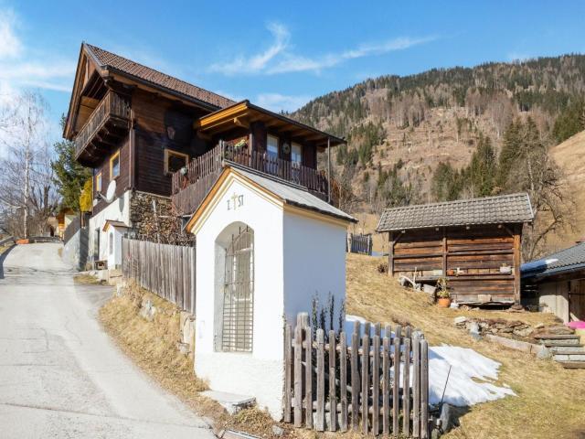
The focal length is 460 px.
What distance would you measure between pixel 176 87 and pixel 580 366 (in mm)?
21028

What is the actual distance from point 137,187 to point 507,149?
50.8 meters

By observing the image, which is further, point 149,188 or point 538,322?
point 149,188

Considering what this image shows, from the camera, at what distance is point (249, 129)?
2097cm

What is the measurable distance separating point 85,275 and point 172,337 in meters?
12.2

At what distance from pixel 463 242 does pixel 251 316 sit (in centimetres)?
1320

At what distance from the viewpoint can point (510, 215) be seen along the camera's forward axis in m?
17.6

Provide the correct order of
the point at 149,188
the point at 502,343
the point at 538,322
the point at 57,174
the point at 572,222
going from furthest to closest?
the point at 572,222, the point at 57,174, the point at 149,188, the point at 538,322, the point at 502,343

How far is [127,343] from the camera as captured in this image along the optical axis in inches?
414

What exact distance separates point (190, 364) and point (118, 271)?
10.6 m

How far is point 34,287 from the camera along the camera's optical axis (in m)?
16.7

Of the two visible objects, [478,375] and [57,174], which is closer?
[478,375]

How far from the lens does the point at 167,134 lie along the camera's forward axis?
21.2 m

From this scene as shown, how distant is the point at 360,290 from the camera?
16.5 meters

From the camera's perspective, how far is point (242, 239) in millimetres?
8383

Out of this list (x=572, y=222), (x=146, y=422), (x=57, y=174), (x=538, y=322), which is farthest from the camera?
(x=572, y=222)

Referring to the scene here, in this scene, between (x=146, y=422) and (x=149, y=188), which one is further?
(x=149, y=188)

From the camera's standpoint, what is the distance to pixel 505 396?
870 centimetres

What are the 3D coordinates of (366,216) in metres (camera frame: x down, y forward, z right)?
(-0.43, 61.84, 10.06)

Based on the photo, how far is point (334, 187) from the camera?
3384cm

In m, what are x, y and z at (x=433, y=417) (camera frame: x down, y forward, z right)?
(2.88, 6.67, 2.06)

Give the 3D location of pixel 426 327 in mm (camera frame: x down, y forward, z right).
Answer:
(3162, 13375, 3909)

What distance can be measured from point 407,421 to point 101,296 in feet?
39.6
